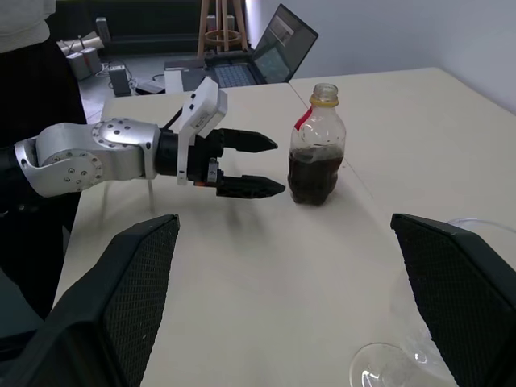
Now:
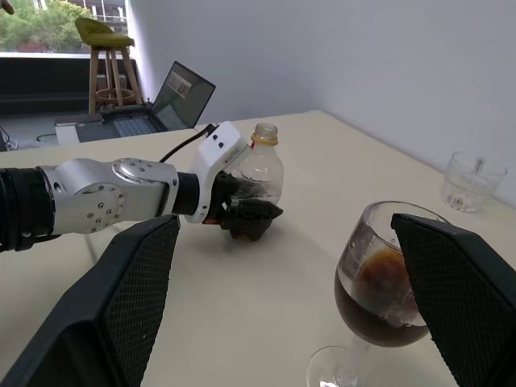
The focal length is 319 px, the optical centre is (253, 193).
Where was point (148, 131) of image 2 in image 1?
[246, 79]
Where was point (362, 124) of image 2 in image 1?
[492, 88]
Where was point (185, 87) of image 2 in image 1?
[287, 34]
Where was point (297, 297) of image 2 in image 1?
[360, 283]
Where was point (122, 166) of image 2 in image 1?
moved
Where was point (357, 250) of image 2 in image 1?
hidden
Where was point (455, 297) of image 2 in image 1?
on the gripper
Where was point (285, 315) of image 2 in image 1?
[342, 299]
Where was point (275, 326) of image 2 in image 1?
[329, 308]
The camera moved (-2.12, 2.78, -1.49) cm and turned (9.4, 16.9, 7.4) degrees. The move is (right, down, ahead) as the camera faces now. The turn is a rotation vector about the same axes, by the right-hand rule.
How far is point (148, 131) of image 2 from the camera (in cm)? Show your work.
Match in image 1: (246, 79)
Lens distortion: small
With the camera's turn undone = (246, 79) rotated by (-9.4, -16.9, -7.4) degrees = (139, 139)
Parallax in x = 139 - 148 = -9 px, too small to triangulate
Depth: about 100.9 cm
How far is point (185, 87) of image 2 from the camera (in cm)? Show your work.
Match in image 1: (287, 34)
Lens distortion: small
With the camera's turn undone = (287, 34) rotated by (-9.4, -16.9, -7.4) degrees = (176, 96)
Parallax in x = 176 - 185 = -9 px, too small to triangulate
Depth: about 97.1 cm
